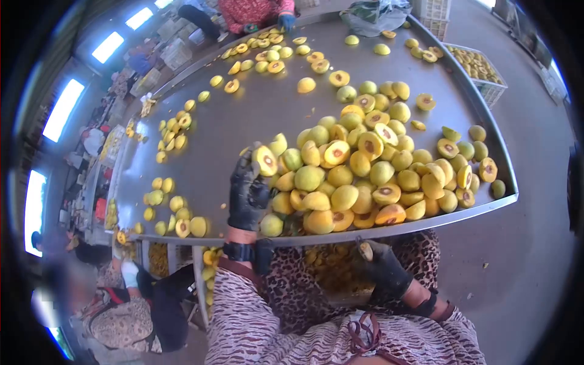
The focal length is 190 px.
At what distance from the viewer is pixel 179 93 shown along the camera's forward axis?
0.889 metres

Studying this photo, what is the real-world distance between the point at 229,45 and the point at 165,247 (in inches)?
48.33

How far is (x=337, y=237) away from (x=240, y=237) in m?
0.205

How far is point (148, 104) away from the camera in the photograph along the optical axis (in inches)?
40.00

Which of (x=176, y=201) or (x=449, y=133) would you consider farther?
(x=176, y=201)

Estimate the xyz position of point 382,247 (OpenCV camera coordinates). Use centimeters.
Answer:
(15.9, 11.2, 31.6)

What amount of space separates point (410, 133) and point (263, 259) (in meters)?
0.502

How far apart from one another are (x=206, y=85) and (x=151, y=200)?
64.9 centimetres

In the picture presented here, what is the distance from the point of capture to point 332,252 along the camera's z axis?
0.612m

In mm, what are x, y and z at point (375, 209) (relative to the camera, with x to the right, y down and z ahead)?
(179, 49, 406)

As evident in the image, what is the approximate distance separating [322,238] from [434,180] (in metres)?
0.282

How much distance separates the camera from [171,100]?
0.905 m

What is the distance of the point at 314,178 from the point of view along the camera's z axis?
43.1 cm

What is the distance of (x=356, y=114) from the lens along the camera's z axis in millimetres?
457

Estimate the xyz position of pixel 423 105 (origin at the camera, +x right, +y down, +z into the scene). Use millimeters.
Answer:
(378, -251, 429)

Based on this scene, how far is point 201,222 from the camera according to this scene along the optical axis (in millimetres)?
545

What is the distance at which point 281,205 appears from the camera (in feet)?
1.497

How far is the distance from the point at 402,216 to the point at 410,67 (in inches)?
22.66

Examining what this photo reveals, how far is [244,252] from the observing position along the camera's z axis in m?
0.335
